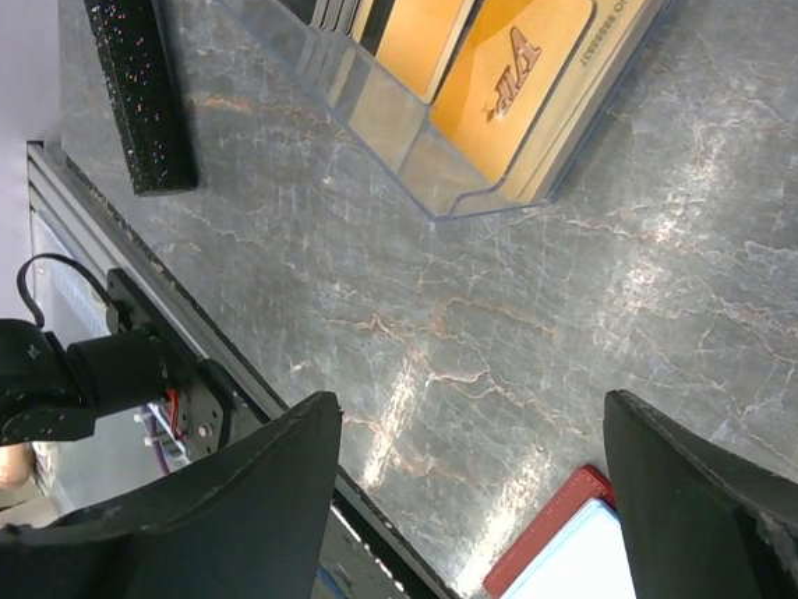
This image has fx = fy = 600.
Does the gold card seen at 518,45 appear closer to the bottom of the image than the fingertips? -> no
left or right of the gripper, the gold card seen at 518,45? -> right
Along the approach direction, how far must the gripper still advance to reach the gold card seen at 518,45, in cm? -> 13.6
